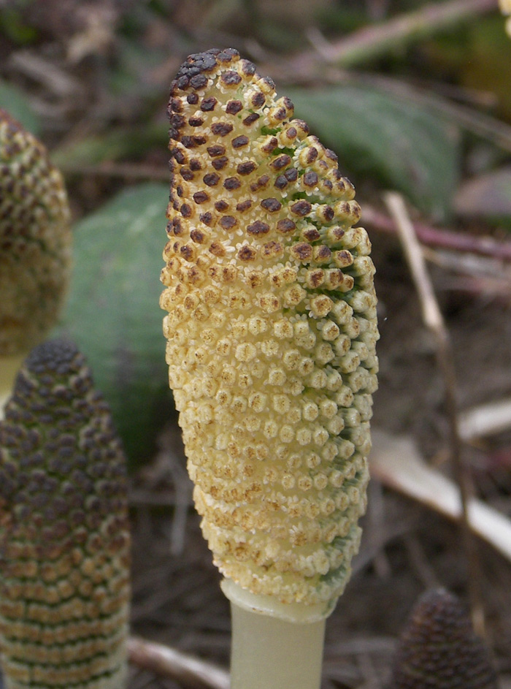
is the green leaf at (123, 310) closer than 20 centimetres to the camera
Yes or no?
no
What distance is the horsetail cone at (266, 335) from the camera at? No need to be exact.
15 centimetres
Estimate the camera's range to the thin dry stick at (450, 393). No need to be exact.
22 centimetres
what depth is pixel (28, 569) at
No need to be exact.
18 centimetres
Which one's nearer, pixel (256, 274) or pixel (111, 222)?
pixel (256, 274)
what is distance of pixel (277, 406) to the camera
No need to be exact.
16 centimetres
